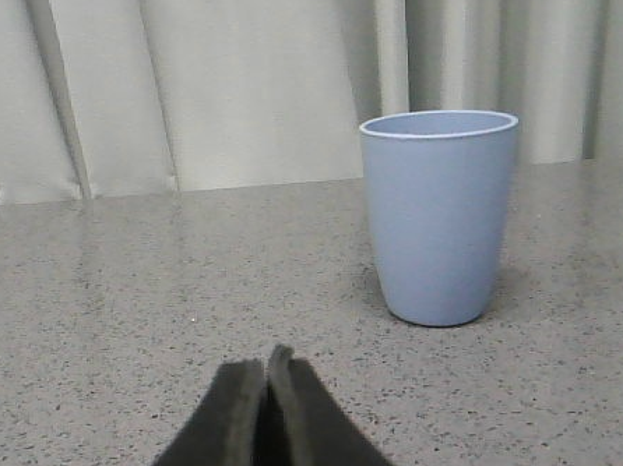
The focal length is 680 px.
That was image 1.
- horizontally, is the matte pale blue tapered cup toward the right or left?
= right
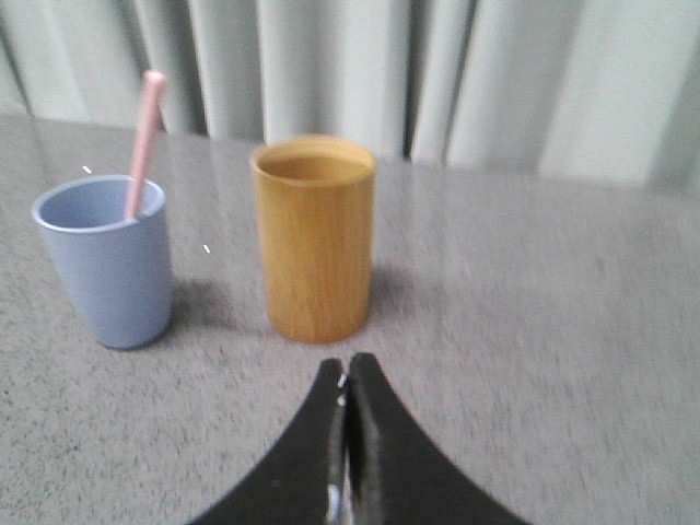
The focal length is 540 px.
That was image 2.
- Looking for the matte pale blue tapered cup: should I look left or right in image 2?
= left
